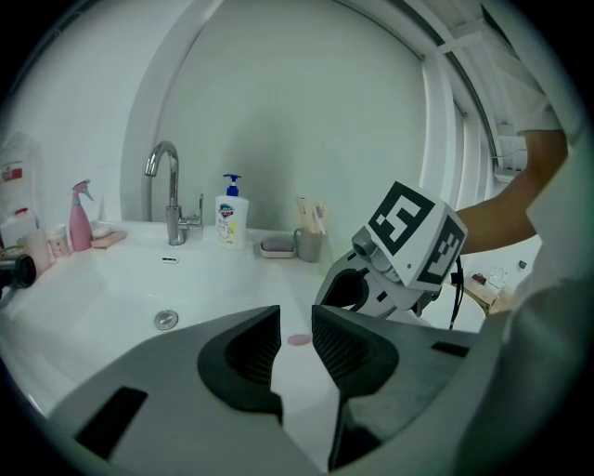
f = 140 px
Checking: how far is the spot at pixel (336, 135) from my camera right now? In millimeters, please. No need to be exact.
547 millimetres
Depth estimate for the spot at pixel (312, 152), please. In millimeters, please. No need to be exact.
548 millimetres
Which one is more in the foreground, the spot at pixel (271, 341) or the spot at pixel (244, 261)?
The spot at pixel (271, 341)
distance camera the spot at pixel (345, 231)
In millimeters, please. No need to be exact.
720 millimetres
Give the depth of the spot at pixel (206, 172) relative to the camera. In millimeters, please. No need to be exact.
461 millimetres
